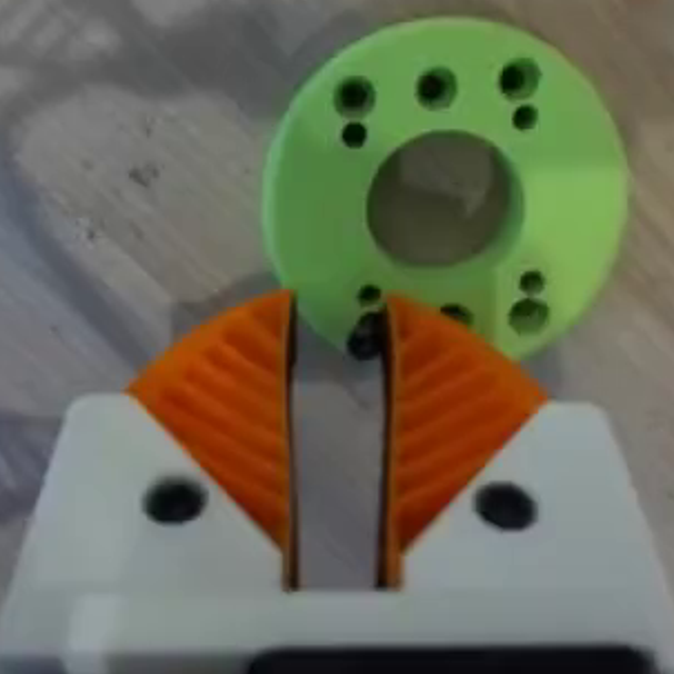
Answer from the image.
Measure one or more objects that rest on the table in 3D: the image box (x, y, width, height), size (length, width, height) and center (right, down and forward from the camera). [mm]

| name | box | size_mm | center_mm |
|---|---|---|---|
| green plastic ring | [265, 18, 362, 340] | [88, 79, 22] | [27, -37, 205] |

